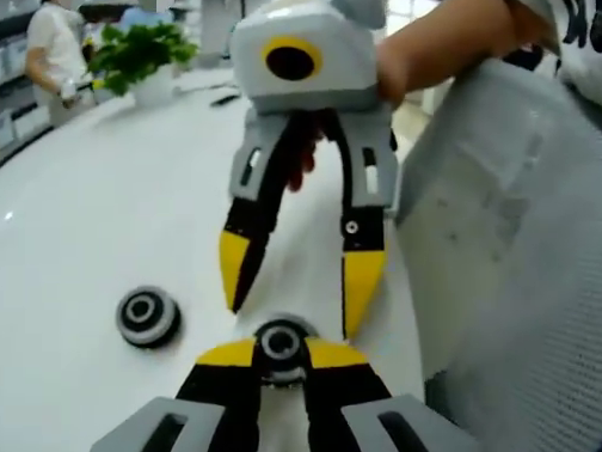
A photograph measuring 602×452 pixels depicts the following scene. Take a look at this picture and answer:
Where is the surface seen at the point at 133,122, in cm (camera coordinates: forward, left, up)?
(50.9, 42.4, 26.6)

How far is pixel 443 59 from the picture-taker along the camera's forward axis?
0.175 m

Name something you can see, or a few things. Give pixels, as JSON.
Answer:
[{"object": "person", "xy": [50, 41]}]

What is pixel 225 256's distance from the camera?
0.472ft

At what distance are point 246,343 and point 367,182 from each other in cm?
9.8

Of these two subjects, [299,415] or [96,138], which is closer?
[299,415]

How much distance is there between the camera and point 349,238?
0.126 metres

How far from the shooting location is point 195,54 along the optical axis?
0.585 m

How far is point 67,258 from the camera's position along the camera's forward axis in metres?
0.168

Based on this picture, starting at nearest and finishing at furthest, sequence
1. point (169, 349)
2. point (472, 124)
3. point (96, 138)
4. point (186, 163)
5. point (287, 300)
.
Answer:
point (169, 349) < point (287, 300) < point (472, 124) < point (186, 163) < point (96, 138)

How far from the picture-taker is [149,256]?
0.604ft

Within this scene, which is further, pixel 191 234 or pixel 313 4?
pixel 191 234

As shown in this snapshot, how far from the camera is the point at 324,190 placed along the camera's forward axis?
271 mm

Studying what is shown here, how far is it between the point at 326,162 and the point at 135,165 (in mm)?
278

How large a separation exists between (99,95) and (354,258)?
1628 millimetres

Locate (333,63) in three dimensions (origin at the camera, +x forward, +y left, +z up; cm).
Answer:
(10.0, -1.7, 7.5)

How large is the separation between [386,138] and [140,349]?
0.641 ft

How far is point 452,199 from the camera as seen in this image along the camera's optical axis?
0.217 metres
